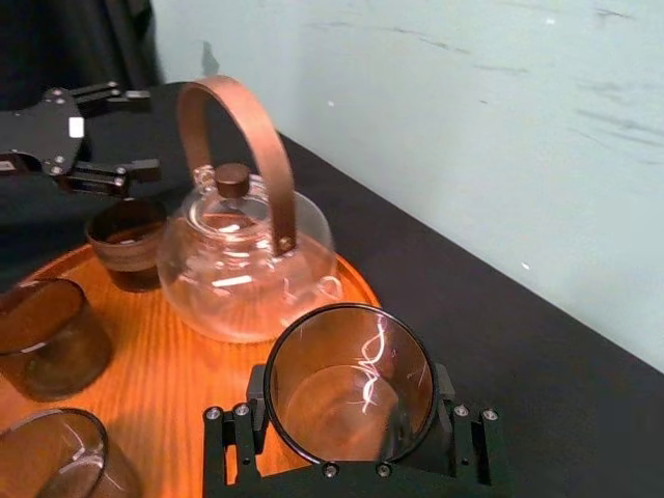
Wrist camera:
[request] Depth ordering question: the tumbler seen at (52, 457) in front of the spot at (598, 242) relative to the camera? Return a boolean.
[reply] true
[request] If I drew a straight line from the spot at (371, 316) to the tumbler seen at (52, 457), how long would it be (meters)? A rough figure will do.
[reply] ~0.21 meters
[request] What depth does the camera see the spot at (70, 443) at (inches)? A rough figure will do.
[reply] ~10 inches
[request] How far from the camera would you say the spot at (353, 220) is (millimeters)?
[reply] ~456 millimeters
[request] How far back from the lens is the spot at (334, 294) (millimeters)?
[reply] ~261 millimeters
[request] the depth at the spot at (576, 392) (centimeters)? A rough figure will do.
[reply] ~30 centimeters
